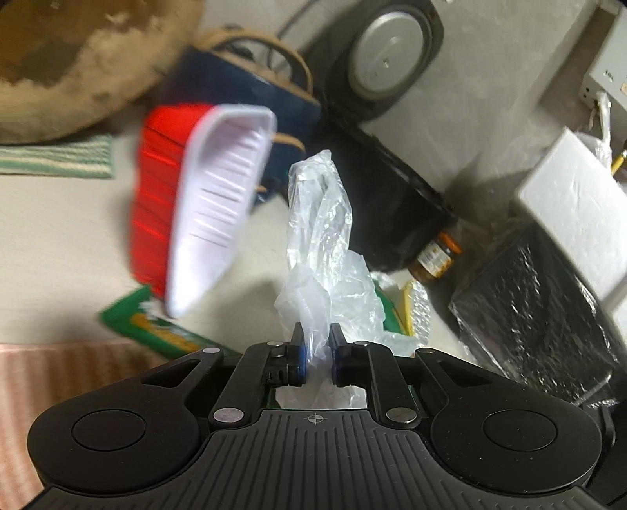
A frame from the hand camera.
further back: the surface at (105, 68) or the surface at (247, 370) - the surface at (105, 68)
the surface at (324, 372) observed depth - 13.0 cm
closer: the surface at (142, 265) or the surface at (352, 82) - the surface at (142, 265)
